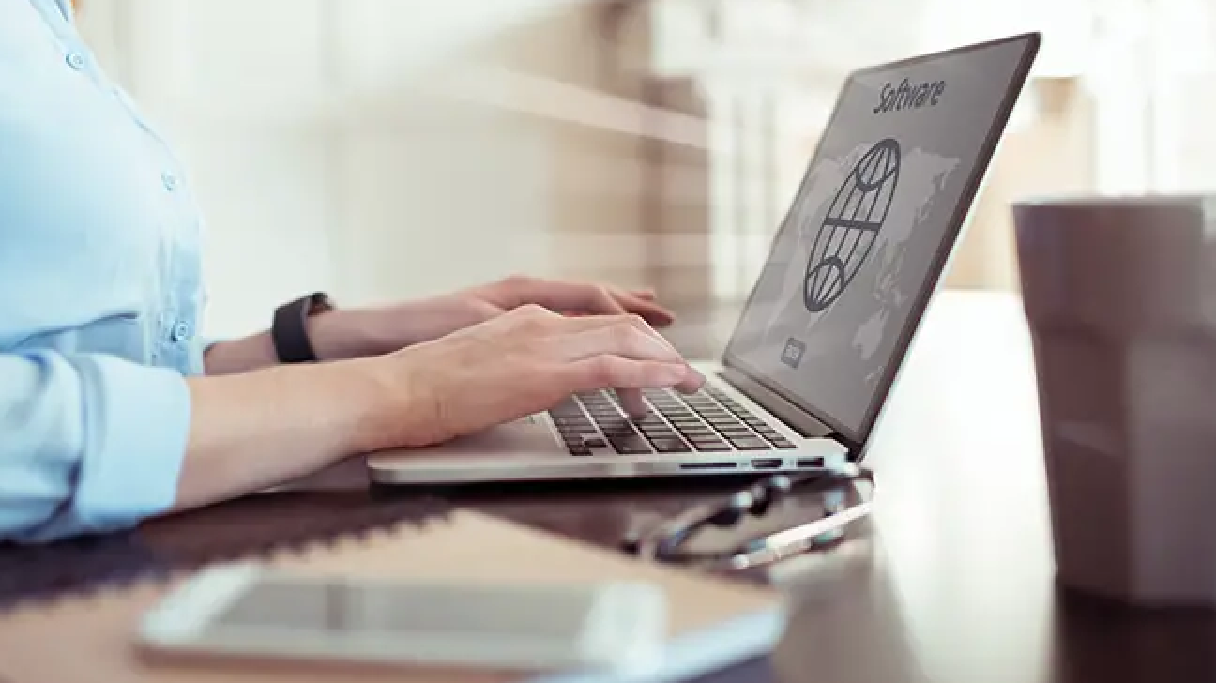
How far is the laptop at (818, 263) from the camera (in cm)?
76.5
